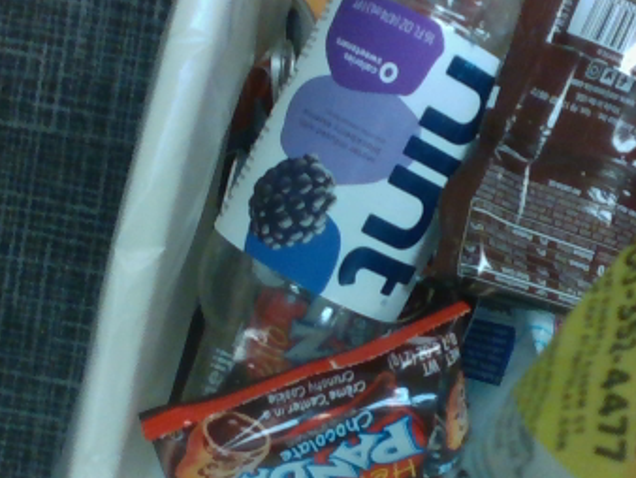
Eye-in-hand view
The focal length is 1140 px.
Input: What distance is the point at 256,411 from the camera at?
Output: 347 millimeters
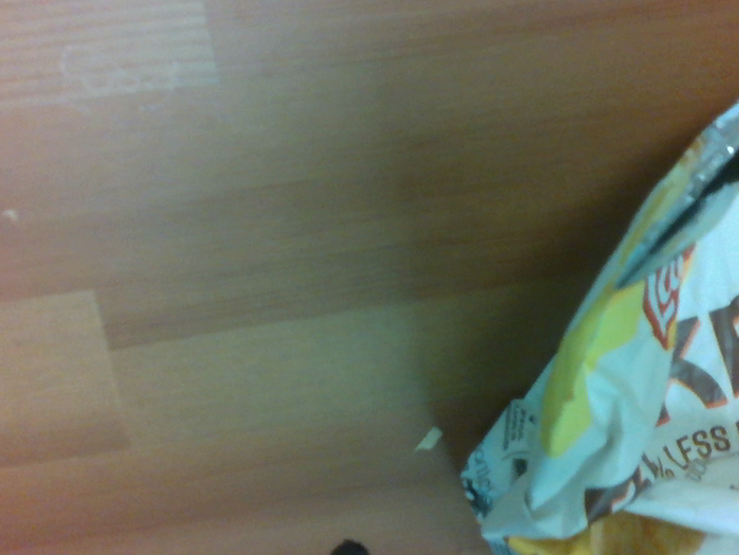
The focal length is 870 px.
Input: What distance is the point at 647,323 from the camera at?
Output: 163 millimeters
